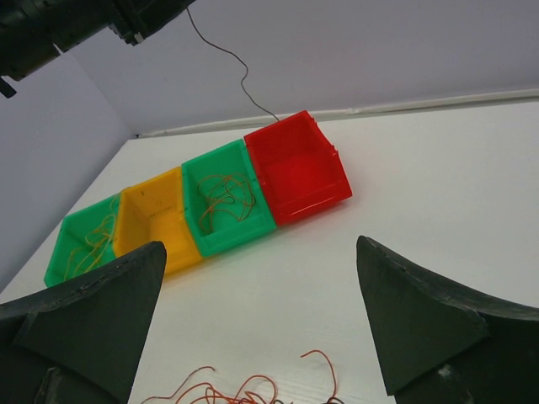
the red plastic bin at (x=296, y=163) grasp width: 0.119 metres
the yellow bin at (x=150, y=212) depth from viewpoint: 0.630 metres
